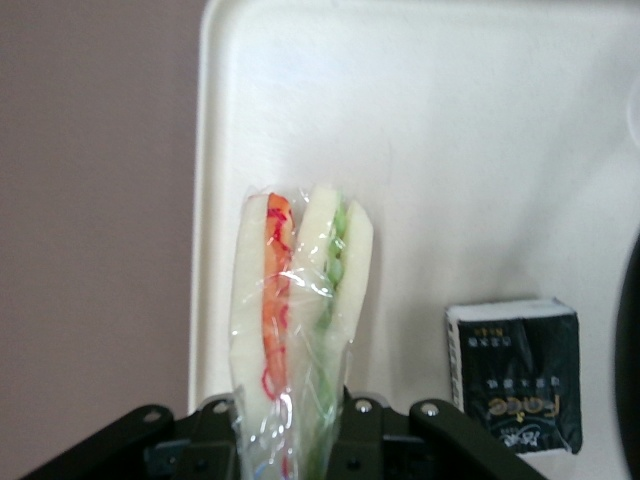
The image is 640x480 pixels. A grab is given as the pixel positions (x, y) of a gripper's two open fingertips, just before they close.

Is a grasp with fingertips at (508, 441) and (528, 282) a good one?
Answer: Yes

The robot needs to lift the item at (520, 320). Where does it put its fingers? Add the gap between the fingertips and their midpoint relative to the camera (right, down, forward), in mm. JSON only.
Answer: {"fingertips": [[427, 373], [584, 364]], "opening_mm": 75, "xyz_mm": [89, 64, 190]}

